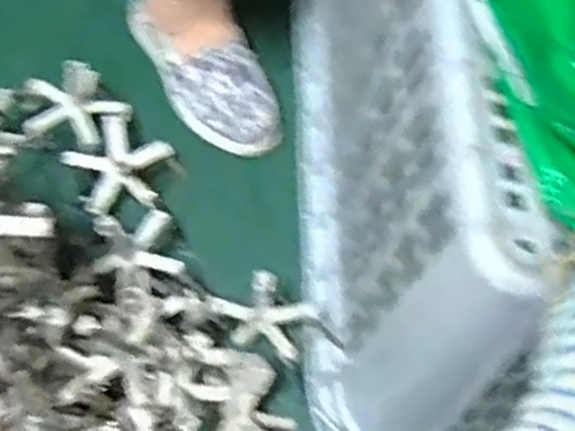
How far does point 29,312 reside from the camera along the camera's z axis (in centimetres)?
68.2

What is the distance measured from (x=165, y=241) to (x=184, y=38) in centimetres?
24.8

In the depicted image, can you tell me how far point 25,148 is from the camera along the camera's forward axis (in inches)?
35.78

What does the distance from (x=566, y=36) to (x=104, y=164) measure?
1.665ft

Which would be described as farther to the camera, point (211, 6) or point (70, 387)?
point (211, 6)

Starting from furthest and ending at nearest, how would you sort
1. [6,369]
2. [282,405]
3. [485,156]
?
[282,405]
[6,369]
[485,156]

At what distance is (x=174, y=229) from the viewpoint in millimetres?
874

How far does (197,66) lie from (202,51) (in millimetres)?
19

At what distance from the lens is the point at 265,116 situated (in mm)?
915

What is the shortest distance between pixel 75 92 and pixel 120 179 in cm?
11.9

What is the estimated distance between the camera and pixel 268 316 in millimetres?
810

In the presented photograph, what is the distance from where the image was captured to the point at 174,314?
2.598 ft

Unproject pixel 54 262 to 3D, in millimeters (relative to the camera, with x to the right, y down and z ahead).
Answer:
(-223, 45, 761)

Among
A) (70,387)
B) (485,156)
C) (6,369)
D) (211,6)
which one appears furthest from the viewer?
(211,6)

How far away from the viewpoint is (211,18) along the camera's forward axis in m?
0.929

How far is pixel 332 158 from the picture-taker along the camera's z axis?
940mm

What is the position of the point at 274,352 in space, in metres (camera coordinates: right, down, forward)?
(-0.015, 0.140, 0.840)

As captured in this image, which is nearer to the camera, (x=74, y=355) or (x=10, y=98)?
(x=74, y=355)

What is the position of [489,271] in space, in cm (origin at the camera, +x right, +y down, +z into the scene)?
(11.6, 3.2, 48.2)

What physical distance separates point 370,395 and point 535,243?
1.233ft

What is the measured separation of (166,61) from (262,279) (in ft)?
1.007

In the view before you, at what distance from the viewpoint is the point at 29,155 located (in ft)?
3.010

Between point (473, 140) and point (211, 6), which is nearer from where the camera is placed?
point (473, 140)
